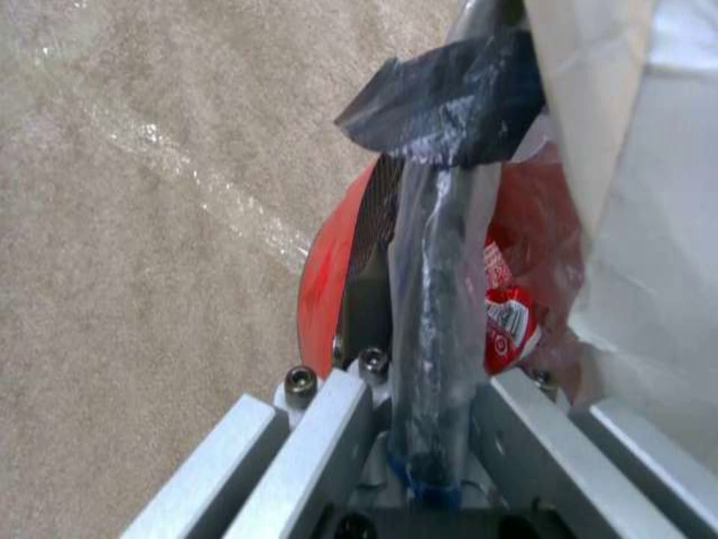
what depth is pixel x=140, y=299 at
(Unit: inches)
roughly 15.1 inches
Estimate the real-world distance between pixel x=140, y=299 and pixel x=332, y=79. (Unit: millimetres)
roughly 350 millimetres
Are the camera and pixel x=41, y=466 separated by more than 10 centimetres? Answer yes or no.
yes
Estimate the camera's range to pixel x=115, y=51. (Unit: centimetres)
roughly 46.4 centimetres
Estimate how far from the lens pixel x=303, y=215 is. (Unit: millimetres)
roughly 474 millimetres
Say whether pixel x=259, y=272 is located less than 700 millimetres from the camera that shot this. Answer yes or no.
yes
